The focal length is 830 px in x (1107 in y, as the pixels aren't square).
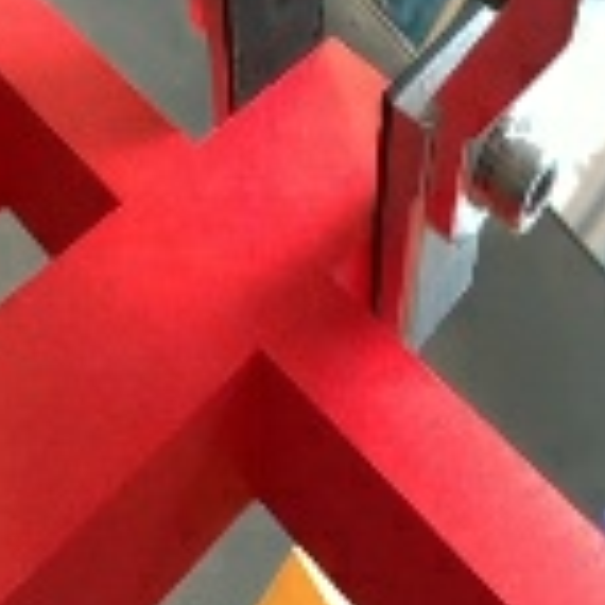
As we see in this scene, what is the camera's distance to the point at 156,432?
0.105 metres

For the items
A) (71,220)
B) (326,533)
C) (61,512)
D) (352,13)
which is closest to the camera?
(61,512)

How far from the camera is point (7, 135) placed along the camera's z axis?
149mm

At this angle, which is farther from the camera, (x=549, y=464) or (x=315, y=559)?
(x=549, y=464)

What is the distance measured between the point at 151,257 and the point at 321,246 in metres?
0.025

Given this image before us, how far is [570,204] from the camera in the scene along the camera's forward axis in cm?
59.1

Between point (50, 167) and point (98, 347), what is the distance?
4.0 centimetres

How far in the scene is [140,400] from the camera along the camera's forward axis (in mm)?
107

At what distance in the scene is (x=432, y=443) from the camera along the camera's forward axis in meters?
0.107

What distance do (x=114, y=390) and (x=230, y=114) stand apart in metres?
0.046

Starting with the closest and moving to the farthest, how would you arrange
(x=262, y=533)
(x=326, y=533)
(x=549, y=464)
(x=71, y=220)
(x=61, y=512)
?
(x=61, y=512)
(x=326, y=533)
(x=71, y=220)
(x=262, y=533)
(x=549, y=464)

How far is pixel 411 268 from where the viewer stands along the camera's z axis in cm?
12.7

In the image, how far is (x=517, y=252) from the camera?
1.846 ft

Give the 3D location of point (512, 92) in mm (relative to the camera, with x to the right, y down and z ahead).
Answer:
(26, -19, 105)

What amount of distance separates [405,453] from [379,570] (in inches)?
0.59

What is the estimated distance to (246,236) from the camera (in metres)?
0.124

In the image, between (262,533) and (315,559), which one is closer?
(315,559)

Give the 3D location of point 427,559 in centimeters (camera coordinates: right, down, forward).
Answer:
(1.6, 2.5, 10.4)

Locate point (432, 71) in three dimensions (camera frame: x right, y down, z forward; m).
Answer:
(0.017, -0.023, 0.112)

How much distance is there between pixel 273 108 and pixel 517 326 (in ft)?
1.442

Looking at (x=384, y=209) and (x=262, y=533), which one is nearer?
(x=384, y=209)

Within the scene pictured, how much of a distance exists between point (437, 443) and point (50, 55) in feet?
0.279

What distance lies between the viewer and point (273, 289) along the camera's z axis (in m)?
0.119
